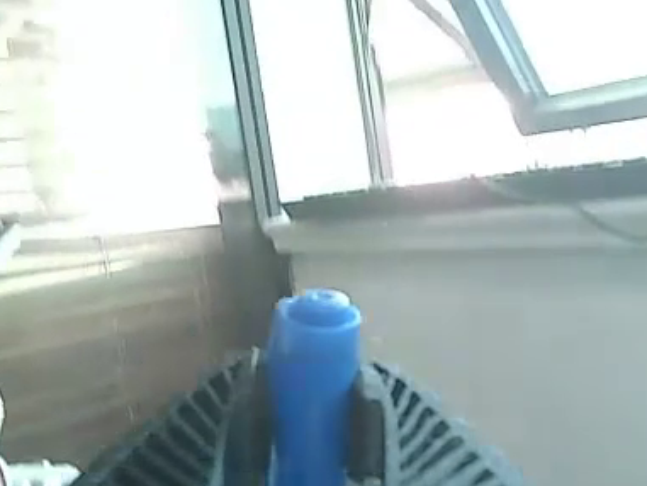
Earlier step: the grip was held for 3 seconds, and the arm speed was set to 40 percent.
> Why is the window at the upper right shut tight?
It isn't shut, as the window at the upper right is swung open.
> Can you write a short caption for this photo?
A gripper with dark ribbed fingers holds a blue cylindrical object in a sunlit room.
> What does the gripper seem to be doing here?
It seems to be picking up or carrying the object between its fingers, though where it will go isn't clear.
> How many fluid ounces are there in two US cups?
Two US cups make 16 US fluid ounces.
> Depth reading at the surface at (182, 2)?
75.2 centimetres
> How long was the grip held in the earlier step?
3 seconds
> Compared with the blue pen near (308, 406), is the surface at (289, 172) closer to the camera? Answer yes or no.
no
